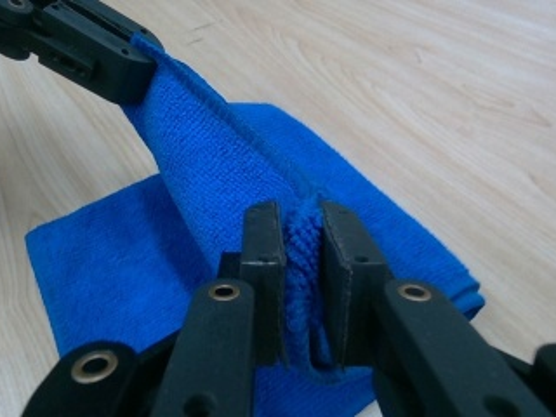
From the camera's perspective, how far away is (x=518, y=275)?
0.575ft

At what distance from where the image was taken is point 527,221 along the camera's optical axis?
19.4cm

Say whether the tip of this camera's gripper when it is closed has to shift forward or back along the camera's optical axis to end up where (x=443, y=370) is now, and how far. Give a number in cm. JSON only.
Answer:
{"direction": "back", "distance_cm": 6.4}

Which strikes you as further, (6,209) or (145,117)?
(6,209)

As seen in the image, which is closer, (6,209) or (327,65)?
(6,209)

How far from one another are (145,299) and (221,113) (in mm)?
91

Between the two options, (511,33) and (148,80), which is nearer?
(148,80)

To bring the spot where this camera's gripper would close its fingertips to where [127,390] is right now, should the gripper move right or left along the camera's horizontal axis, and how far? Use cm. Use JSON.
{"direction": "left", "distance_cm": 2.5}

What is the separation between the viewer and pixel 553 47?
0.299 m

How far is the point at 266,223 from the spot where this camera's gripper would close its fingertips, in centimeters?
2.4

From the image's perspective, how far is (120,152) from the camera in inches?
9.35

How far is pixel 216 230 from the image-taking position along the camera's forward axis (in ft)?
0.383

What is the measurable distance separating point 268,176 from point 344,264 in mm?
48

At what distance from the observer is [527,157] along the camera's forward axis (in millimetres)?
223

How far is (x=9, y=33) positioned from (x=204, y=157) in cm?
7.8

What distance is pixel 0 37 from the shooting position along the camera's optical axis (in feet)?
0.407

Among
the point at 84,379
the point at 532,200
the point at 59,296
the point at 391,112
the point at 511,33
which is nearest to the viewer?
the point at 84,379

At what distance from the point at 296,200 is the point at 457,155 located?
16.1cm

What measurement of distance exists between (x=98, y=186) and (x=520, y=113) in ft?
0.883

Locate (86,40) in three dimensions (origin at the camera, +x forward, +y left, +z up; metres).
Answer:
(0.130, 0.068, 0.059)

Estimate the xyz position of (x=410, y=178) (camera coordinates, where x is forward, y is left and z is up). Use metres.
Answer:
(0.215, -0.075, 0.017)

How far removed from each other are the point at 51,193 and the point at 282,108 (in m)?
0.156

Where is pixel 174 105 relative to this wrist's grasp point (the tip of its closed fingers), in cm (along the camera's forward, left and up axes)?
(2.7, 4.3, 4.5)

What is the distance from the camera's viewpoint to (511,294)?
0.170 metres

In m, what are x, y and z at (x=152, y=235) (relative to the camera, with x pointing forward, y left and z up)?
(0.186, 0.063, -0.013)

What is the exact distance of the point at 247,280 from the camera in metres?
0.074

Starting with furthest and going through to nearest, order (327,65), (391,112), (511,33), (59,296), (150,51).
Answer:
(511,33) → (327,65) → (391,112) → (59,296) → (150,51)
